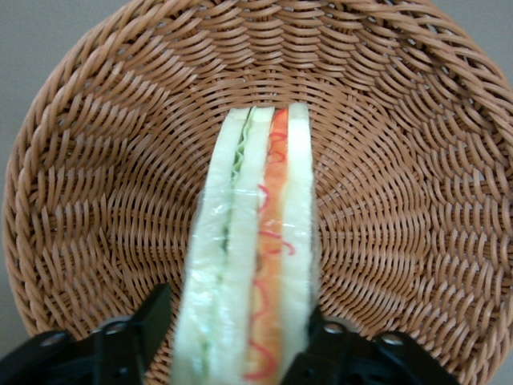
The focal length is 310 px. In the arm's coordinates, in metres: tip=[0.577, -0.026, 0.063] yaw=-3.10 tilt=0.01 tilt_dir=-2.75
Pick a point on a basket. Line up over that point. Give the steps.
Basket: pixel (410, 106)
Going straight down, the gripper lands at: (235, 296)
Error right in the picture ≈ 0.106 m
Error up in the picture ≈ 0.100 m
Picture right, in the arm's axes = (cos(yaw), sin(yaw)) = (cos(-3.10), sin(-3.10)) = (-0.999, -0.042)
Picture up, in the arm's axes = (-sin(yaw), cos(yaw)) = (0.042, -0.999)
Move = error right × picture right + error up × picture up = 0.106 × (-0.999, -0.042) + 0.100 × (0.042, -0.999) = (-0.102, -0.104) m
New position = tip + move = (0.577, -0.026) + (-0.102, -0.104) = (0.475, -0.130) m
Length of the move = √((-0.102)² + (-0.104)²) = 0.146 m
Lined up before the move (within 0.02 m)? 0.146 ≥ 0.02, so no
